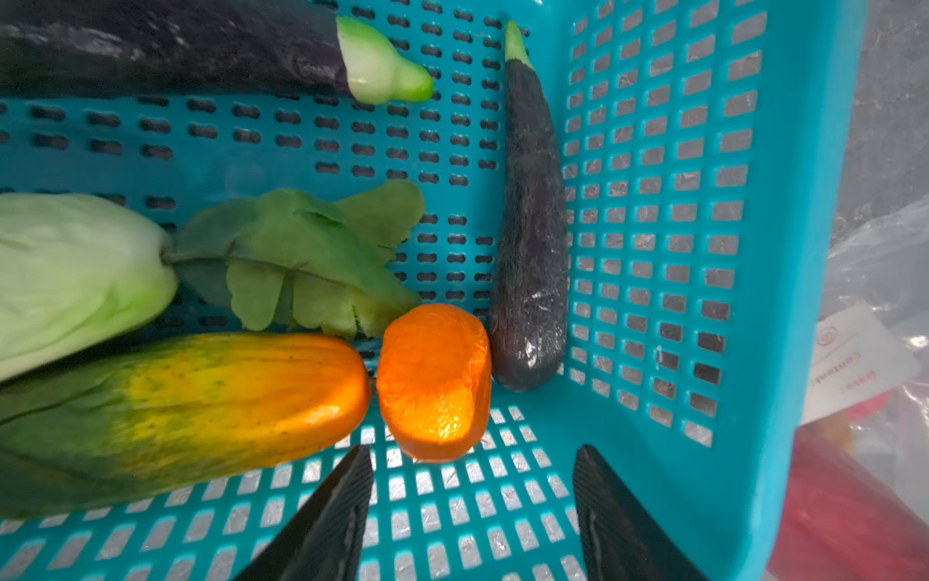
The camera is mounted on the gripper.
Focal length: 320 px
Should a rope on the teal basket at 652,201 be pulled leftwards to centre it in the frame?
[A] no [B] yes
[B]
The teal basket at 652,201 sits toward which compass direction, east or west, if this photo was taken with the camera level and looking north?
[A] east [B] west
[A]
